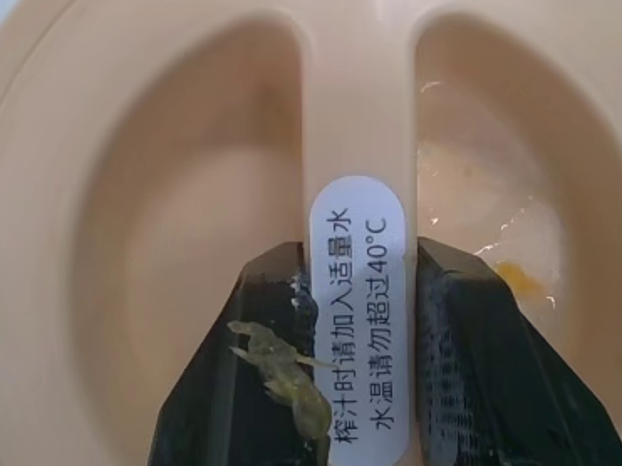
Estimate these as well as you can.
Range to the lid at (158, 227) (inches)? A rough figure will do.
4 in.
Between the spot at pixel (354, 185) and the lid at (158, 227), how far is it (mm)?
38 mm.
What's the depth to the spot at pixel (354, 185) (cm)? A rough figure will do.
9 cm.
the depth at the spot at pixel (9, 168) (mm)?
98 mm.
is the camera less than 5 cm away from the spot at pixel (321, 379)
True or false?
False.
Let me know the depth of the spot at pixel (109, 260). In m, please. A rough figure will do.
0.11 m.
